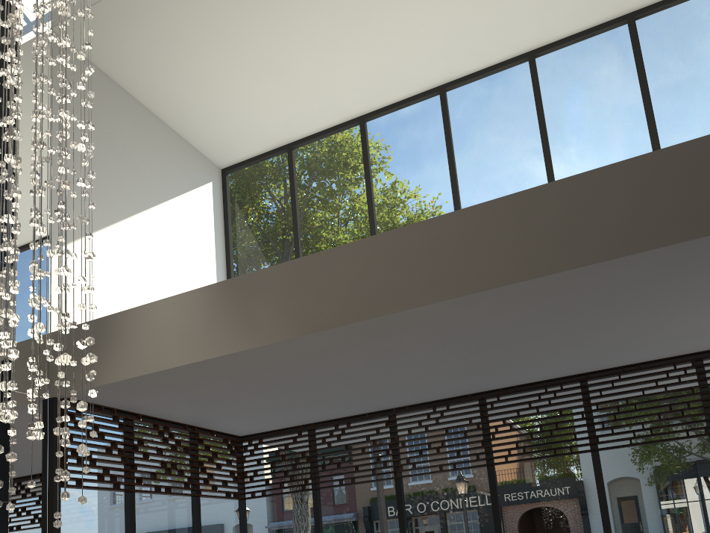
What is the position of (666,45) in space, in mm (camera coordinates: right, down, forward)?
(2671, -1827, 6110)

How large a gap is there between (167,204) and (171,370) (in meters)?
2.81

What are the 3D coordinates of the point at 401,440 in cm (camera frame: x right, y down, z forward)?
(43, 158, 578)

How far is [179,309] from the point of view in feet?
14.3

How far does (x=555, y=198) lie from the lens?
138 inches

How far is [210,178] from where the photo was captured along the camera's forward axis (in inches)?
299

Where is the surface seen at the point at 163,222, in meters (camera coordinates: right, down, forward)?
(-1.85, -0.40, 6.55)

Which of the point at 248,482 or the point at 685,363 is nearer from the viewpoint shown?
the point at 685,363

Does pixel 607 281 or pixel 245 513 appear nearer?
pixel 607 281

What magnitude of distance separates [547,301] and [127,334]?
9.13 ft

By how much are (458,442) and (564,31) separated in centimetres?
382

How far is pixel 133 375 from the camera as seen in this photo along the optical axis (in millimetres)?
4336

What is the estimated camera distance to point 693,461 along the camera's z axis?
4.73 meters

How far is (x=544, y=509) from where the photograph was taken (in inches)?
198

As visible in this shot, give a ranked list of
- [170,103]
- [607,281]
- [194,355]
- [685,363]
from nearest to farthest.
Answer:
[607,281] → [194,355] → [685,363] → [170,103]

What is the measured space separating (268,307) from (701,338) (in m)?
3.10

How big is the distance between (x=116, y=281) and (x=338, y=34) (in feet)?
9.47

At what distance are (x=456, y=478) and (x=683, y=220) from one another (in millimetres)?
3108

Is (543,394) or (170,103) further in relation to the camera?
(170,103)

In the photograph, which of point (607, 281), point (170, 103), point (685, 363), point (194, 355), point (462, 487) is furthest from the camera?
point (170, 103)

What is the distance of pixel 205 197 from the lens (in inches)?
291

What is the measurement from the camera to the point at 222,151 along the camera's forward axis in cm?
759

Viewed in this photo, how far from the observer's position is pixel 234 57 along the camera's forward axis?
252 inches
